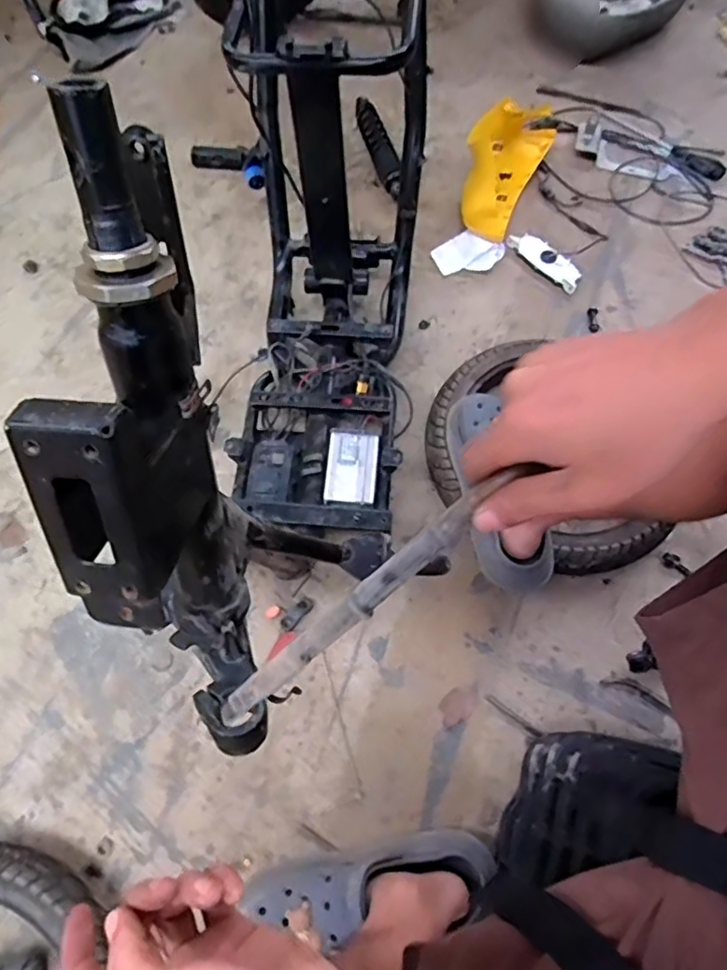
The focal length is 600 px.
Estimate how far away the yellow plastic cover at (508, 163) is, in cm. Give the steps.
Edge pixels: (543, 106), (477, 236)
Physical span ≈ 26.8 cm
Apparent span = √((543 − 477)² + (236 − 106)²) = 146 px
Distance = focal length × physical span ÷ apparent span = 600 × 26.8 ÷ 146 = 110.1 cm
